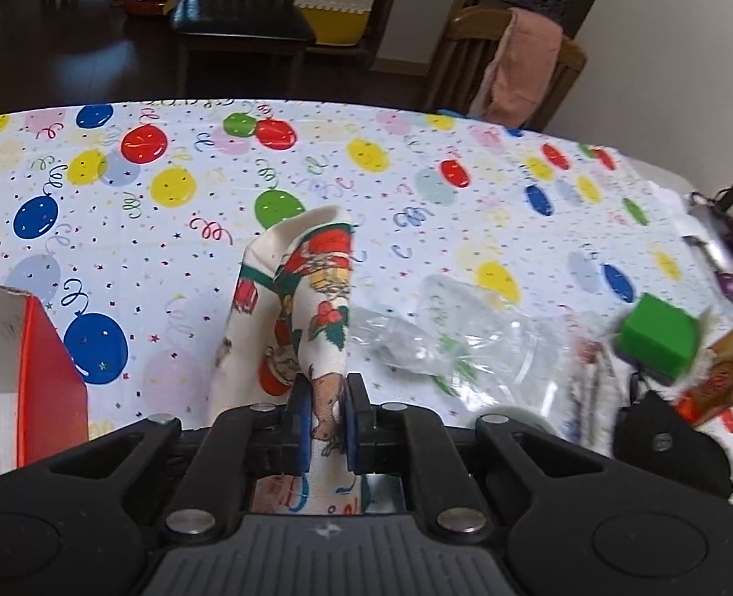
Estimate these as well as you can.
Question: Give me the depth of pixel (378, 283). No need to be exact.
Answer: About 35 cm.

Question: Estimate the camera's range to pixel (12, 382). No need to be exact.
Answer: 21 cm.

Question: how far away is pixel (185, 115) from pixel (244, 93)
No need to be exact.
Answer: It comes to 127 cm.

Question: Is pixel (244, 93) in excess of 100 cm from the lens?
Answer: Yes

